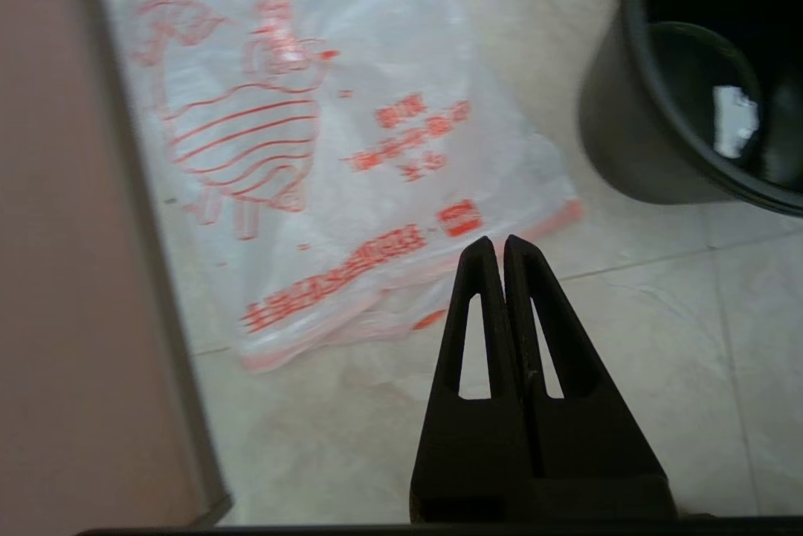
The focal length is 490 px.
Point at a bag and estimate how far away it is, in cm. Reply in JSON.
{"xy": [346, 150], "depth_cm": 50.2}
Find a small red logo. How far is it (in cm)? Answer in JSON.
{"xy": [458, 218], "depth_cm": 47.3}
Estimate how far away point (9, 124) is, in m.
0.407
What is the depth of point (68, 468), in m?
0.418
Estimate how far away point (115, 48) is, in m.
0.518
